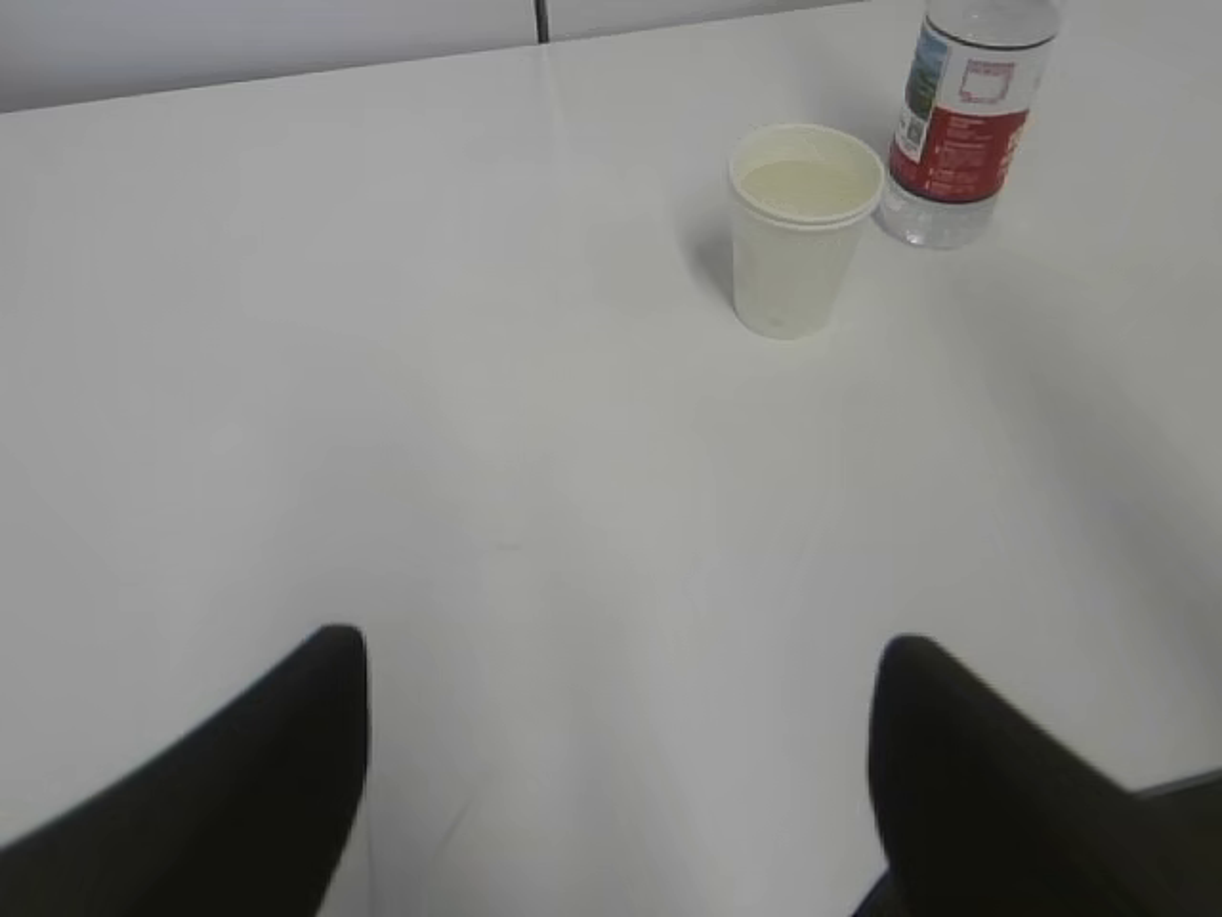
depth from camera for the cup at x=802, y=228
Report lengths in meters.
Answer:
0.416 meters from the camera.
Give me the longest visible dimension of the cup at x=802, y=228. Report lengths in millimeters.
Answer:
I'd guess 100 millimeters.
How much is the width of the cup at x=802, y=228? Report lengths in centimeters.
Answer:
Close to 6.1 centimeters.
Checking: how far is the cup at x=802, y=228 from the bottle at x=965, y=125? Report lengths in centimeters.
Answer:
Looks like 12.6 centimeters.
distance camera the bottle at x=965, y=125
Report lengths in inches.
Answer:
The bottle at x=965, y=125 sits about 18.7 inches away.
